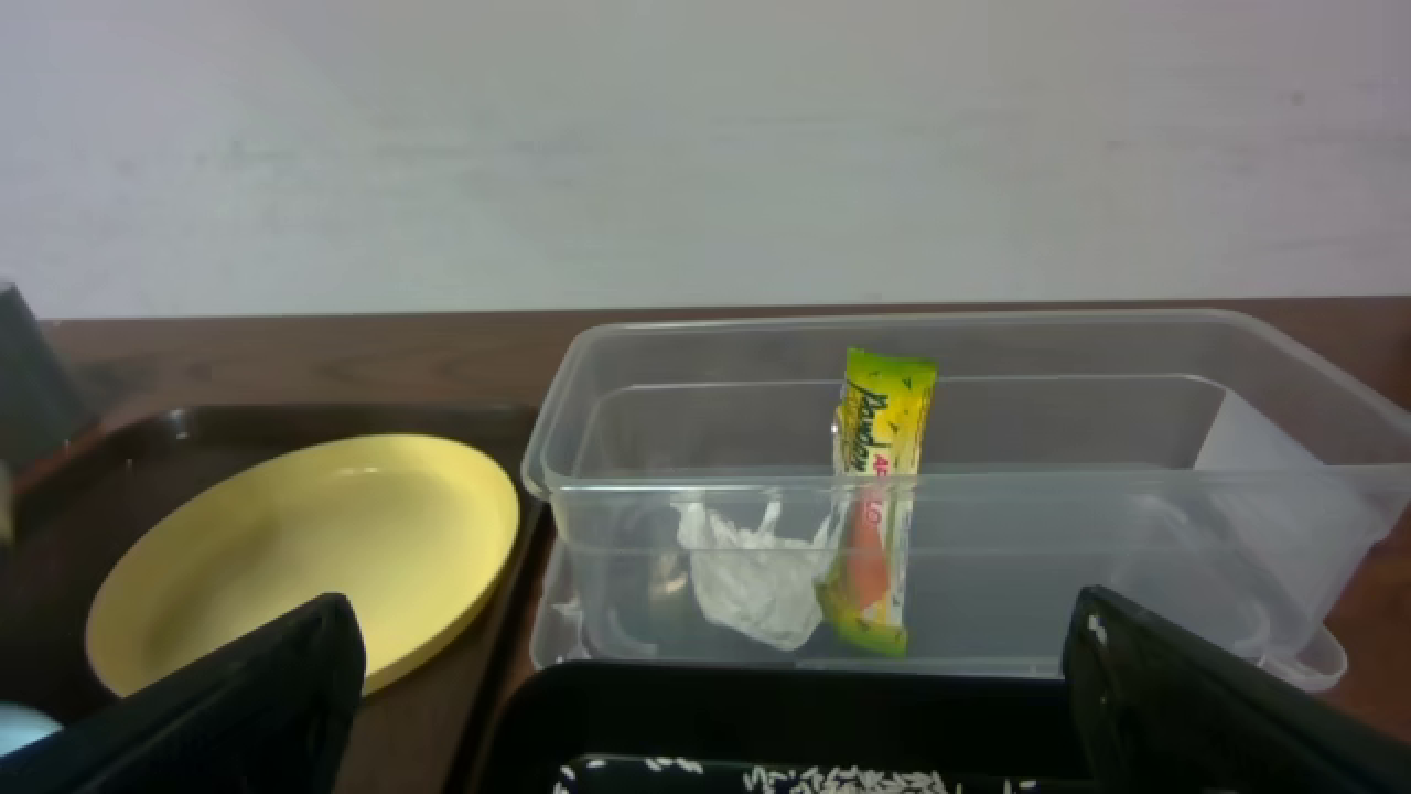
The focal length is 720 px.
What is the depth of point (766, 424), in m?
0.37
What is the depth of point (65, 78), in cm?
55.8
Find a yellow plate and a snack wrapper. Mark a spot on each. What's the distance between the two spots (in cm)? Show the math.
Yellow plate: at (375, 517), depth ≈ 38.2 cm
Snack wrapper: at (878, 420), depth ≈ 32.4 cm
Difference across the image ≈ 26.0 cm
Depth difference = 38.2 - 32.4 = 5.8 cm
Straight-line distance = √(difference across the image² + depth difference²) = √(26.0² + 5.8²) = 26.6 cm
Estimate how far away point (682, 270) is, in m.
0.61
